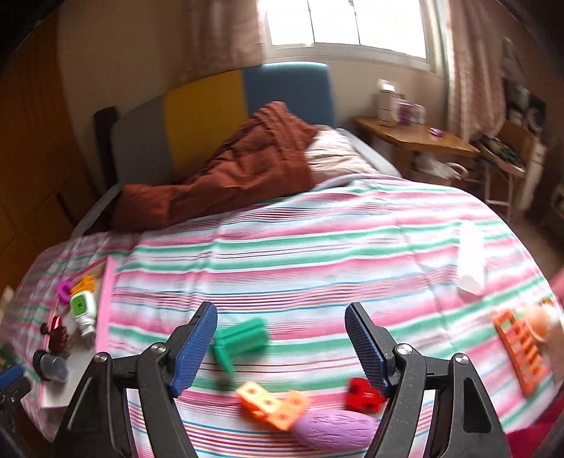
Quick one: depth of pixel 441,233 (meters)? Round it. approximately 0.31 meters
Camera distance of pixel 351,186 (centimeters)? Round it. approximately 45 centimeters
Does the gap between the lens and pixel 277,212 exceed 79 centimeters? no
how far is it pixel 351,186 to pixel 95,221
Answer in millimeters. approximately 1046 millimeters
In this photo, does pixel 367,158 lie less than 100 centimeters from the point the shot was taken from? yes
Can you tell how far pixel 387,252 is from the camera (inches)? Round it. approximately 12 inches
